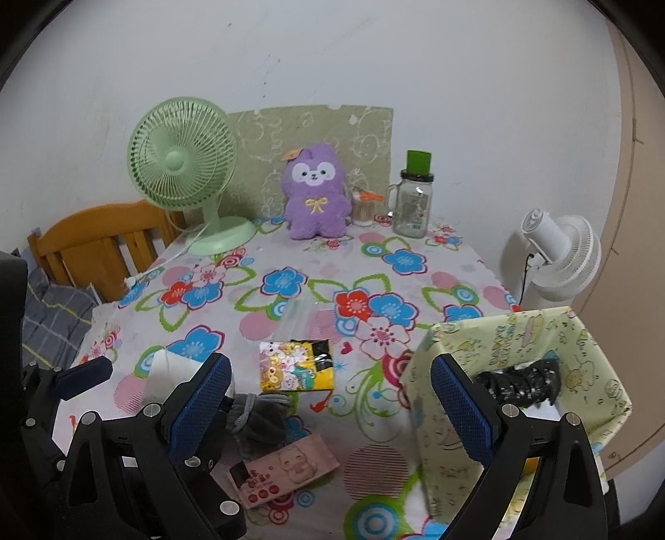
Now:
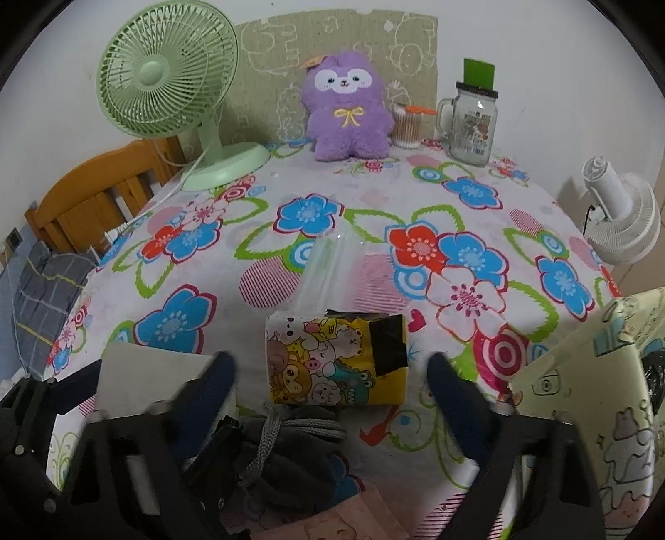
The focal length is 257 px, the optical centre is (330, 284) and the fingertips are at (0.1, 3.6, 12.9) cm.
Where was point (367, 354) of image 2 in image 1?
[311, 360]
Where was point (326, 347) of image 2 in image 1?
[290, 357]
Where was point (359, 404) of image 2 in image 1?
[309, 389]
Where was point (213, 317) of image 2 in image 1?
[222, 345]
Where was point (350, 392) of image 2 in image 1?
[303, 380]
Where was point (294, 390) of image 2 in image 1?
[273, 381]
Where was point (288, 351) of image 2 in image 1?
[270, 359]
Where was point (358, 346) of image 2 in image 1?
[306, 356]
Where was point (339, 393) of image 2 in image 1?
[298, 382]
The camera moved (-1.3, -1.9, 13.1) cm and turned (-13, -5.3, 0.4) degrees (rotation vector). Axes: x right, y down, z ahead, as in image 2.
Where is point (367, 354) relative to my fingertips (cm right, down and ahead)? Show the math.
Match in image 1: (311, 360)
Lens distortion: small
With the camera's turn undone = (311, 360) rotated by (13, 5.3, -0.4) degrees = (335, 300)
Disparity in y = 300 - 354 = -54 px
Pixels from centre = 300 - 284 = 16 px
Depth = (focal length * move down - pixels from centre * move ahead) / disparity = (257 * (-1.9) - 16 * 13.1) / (-54) = (-488.3 - 209.6) / (-54) = -697.9 / (-54) = 12.9 cm
Right of the camera = (x - centre x) * depth / focal length = (367 - 330) * 12.9 / 257 = 1.9 cm
Down from the camera = (y - centre y) * depth / focal length = (354 - 284) * 12.9 / 257 = 3.5 cm
From the fingertips = (right, down, depth) - fingertips = (1.9, 3.5, 12.9) - (0.1, 3.6, 12.9) = (1.8, -0.1, 0.0) cm
Would the fingertips close on that exact spot? yes
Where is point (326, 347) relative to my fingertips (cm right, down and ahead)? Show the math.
Match in image 1: (290, 357)
Lens distortion: small
With the camera's turn undone = (290, 357) rotated by (13, 5.3, -0.4) degrees = (315, 297)
Disparity in y = 297 - 347 = -50 px
Pixels from centre = 297 - 284 = 13 px
Depth = (focal length * move down - pixels from centre * move ahead) / disparity = (257 * (-1.9) - 13 * 13.1) / (-50) = (-488.3 - 170.3) / (-50) = -658.6 / (-50) = 13.2 cm
Right of the camera = (x - centre x) * depth / focal length = (326 - 330) * 13.2 / 257 = -0.2 cm
Down from the camera = (y - centre y) * depth / focal length = (347 - 284) * 13.2 / 257 = 3.2 cm
From the fingertips = (right, down, depth) - fingertips = (-0.2, 3.2, 13.2) - (0.1, 3.6, 12.9) = (-0.3, -0.4, 0.3) cm
Would the fingertips close on that exact spot? yes
